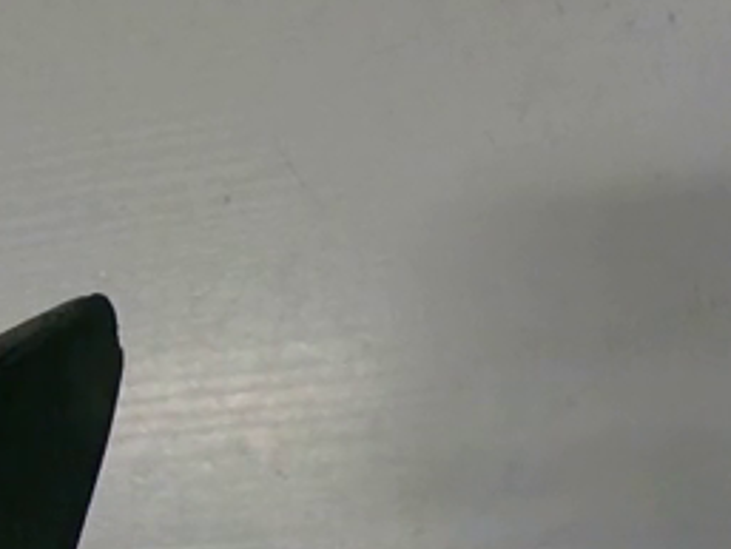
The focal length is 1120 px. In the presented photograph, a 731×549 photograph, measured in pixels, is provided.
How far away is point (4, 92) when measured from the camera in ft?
0.983

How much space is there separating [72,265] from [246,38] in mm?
72

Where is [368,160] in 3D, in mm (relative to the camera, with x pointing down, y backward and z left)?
(-28, -277, -1)

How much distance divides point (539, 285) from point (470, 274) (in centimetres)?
1.6

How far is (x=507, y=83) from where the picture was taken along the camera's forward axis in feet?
0.899

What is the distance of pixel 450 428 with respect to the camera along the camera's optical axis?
26.0 cm

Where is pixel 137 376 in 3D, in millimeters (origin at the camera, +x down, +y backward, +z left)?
(24, -277, 54)

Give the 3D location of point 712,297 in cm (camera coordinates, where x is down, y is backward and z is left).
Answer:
(0.5, -25.4, -8.1)

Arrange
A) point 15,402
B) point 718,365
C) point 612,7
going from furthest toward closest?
point 612,7 > point 718,365 > point 15,402

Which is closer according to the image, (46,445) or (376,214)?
(46,445)

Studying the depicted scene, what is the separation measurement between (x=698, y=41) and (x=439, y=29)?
0.065m

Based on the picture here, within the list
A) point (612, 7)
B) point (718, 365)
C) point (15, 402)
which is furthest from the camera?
point (612, 7)

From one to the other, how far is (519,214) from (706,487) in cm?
7.6

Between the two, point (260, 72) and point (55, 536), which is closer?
point (55, 536)

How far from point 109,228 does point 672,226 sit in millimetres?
139

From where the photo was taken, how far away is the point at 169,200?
0.285 metres

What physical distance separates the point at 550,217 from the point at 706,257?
3.8 centimetres

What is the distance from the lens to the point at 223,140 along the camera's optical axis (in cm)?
28.5

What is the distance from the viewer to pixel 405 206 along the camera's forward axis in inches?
10.74

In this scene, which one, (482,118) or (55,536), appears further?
(482,118)

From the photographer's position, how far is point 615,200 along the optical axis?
263mm

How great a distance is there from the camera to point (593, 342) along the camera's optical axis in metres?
0.258

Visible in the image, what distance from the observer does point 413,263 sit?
270 millimetres
